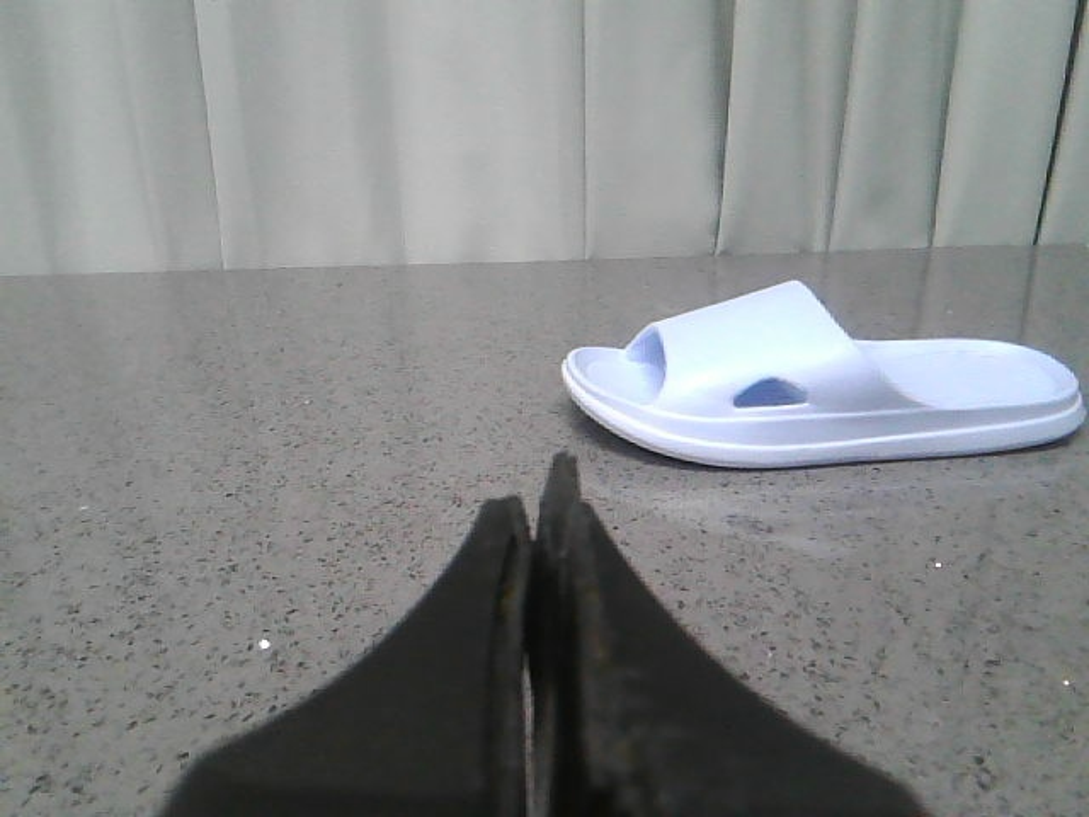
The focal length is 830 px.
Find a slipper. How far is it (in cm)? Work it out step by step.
Pixel: (751, 382)
Opposite edges: (568, 388), (1049, 357)
Size in the image = sqrt((1049 - 568)^2 + (388 - 357)^2) = 482 px
True size ≈ 22.8 cm
Distance = focal length * true size / size in the image = 830 * 22.8 / 482 = 39.3 cm
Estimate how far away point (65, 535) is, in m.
0.322
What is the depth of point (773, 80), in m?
0.684
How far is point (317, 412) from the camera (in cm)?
42.9
